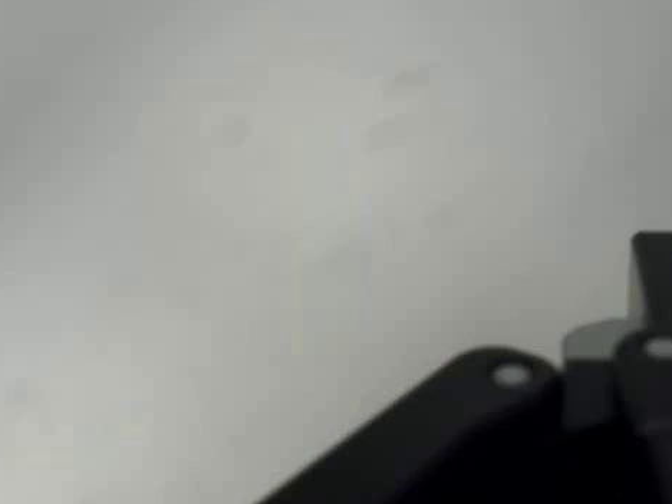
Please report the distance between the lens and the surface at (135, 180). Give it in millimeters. 250 mm
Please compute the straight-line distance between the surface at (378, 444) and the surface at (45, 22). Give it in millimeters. 182 mm
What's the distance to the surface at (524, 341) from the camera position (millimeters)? 225 mm
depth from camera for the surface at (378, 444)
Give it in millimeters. 110 mm
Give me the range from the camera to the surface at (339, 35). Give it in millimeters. 244 mm
